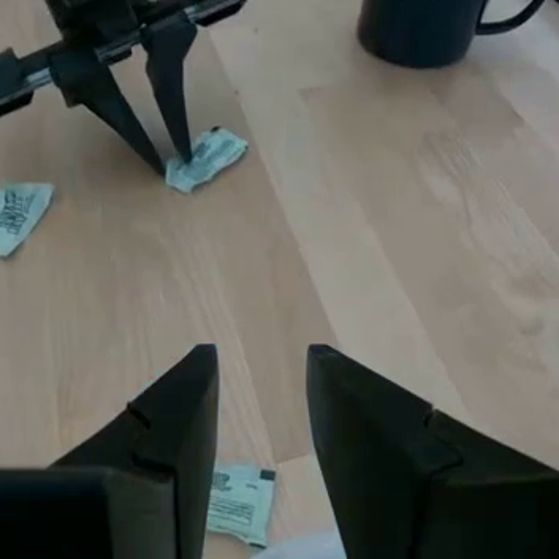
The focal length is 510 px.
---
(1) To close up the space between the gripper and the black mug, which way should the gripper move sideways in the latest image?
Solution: right
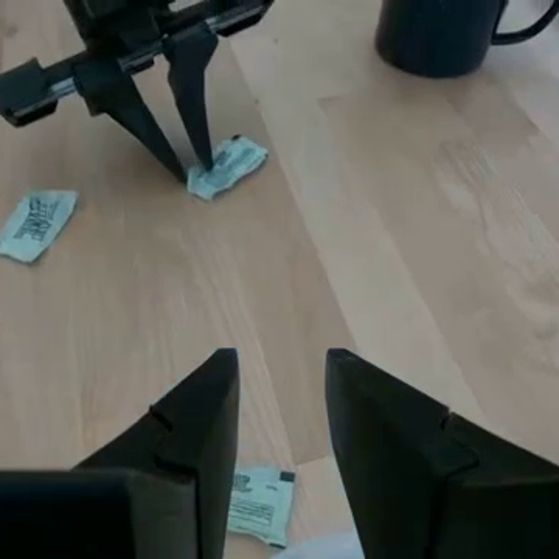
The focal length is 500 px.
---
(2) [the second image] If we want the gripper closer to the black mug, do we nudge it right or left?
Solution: right
